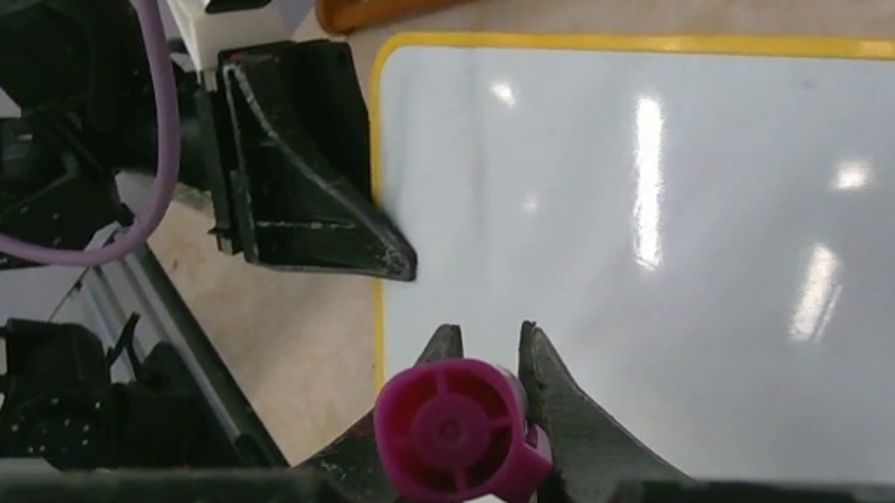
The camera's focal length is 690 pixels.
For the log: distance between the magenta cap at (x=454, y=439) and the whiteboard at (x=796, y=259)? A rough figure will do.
16cm
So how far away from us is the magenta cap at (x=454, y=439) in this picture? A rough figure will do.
7cm
